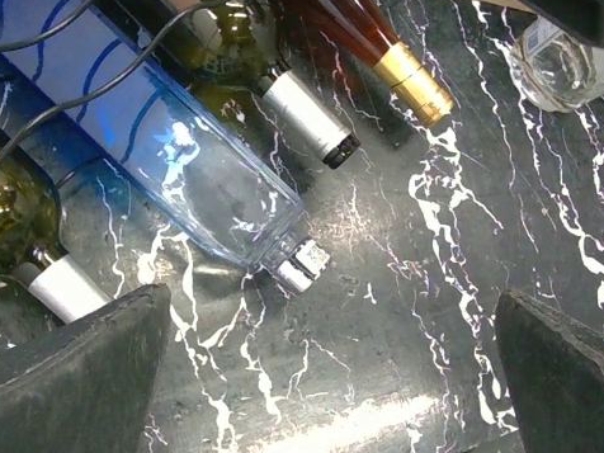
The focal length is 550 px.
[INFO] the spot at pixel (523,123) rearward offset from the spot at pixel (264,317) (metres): 0.098
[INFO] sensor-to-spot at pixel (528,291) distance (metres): 0.447
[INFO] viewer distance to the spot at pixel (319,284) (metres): 0.403
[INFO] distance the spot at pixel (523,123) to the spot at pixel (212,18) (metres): 0.293
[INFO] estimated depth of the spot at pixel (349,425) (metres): 0.385
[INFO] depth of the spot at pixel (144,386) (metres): 0.135
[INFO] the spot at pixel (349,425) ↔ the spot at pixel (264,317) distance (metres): 0.098
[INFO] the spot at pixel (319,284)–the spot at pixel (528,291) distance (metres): 0.183
